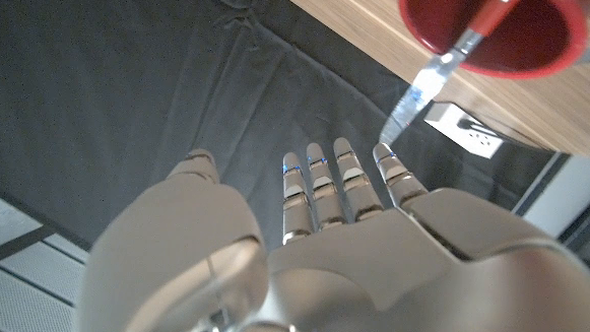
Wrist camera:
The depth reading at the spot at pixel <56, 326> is 110.0 centimetres.
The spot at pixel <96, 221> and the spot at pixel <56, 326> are 86.9 centimetres apart.
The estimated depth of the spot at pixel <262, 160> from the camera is 58.7 centimetres.
